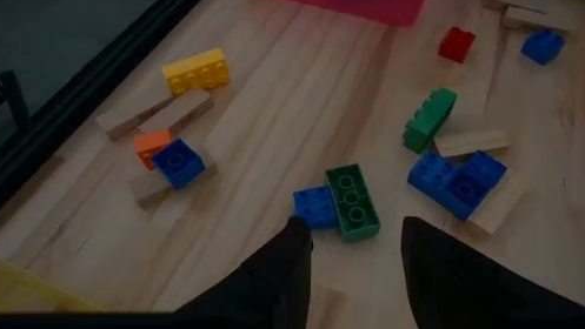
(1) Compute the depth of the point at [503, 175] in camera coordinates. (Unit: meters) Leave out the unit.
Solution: 0.33
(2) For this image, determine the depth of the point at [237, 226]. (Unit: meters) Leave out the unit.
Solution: 0.34
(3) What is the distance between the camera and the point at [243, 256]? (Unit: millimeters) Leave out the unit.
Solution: 325
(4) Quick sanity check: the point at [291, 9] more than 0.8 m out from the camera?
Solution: nope
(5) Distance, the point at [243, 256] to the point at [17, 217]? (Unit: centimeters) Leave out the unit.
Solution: 21
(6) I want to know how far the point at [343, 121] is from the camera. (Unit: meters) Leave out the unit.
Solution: 0.40
